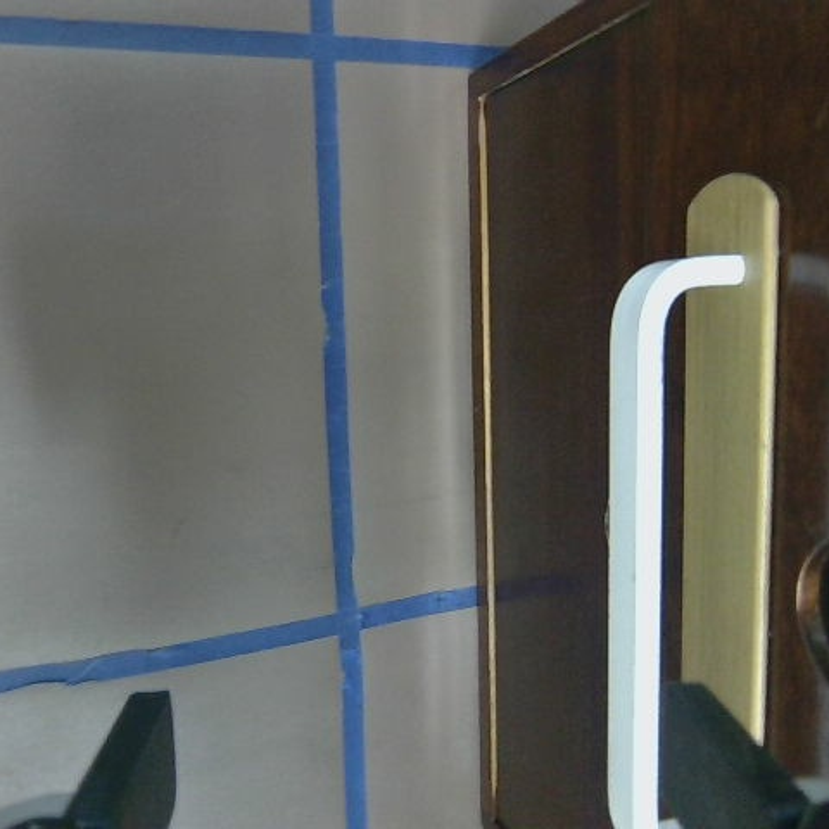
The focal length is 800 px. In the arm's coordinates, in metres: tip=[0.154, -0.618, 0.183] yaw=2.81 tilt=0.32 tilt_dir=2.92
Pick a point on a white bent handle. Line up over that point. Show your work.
White bent handle: pixel (643, 306)
Spot straight below the gripper: (246, 525)
Error right in the image ≈ 0.072 m
Error up in the image ≈ 0.081 m
Image right, in the arm's axes = (cos(yaw), sin(yaw)) = (cos(2.81), sin(2.81)) = (-0.946, 0.326)
Image up, in the arm's axes = (-sin(yaw), cos(yaw)) = (-0.326, -0.946)
Move = error right × image right + error up × image up = 0.072 × (-0.946, 0.326) + 0.081 × (-0.326, -0.946) = (-0.095, -0.053) m
Goal = tip + move = (0.154, -0.618) + (-0.095, -0.053) = (0.059, -0.671) m
Distance to move = √((-0.095)² + (-0.053)²) = 0.109 m
Lined up already (within 0.02 m)? 0.109 ≥ 0.02, so no
